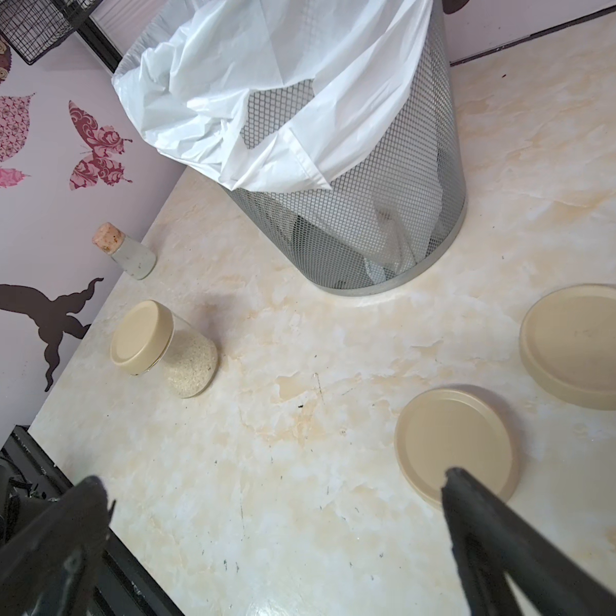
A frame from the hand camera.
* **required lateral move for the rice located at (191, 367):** left
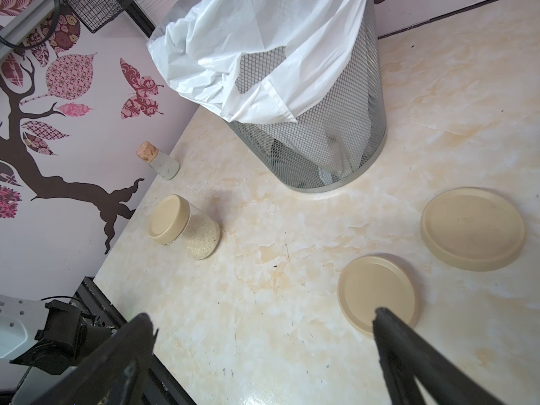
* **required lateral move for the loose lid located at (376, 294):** right
